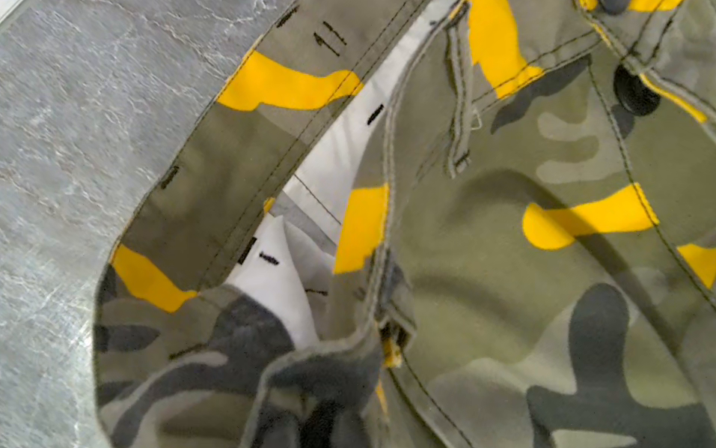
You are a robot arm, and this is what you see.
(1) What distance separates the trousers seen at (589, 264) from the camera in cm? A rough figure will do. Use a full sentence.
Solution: The trousers seen at (589, 264) has a depth from the camera of 22 cm.
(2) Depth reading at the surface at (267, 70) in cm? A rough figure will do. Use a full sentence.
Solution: In this image, the depth of the surface at (267, 70) is roughly 20 cm.
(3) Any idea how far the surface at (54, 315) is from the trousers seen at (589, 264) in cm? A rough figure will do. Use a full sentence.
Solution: The distance separating the surface at (54, 315) and the trousers seen at (589, 264) is roughly 23 cm.
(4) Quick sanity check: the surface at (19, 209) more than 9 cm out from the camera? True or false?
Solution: true
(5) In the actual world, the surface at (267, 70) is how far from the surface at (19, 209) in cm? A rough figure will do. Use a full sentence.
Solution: A string stretched from the surface at (267, 70) to the surface at (19, 209) would measure 12 cm.
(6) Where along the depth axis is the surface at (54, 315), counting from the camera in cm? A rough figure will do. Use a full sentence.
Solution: Looking through the camera, the surface at (54, 315) is about 21 cm away.
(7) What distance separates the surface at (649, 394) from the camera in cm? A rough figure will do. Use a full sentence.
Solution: Relative to the camera, the surface at (649, 394) sits at a depth of 22 cm.
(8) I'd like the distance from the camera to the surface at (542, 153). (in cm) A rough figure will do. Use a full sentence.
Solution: The distance from the camera to the surface at (542, 153) is 22 cm.
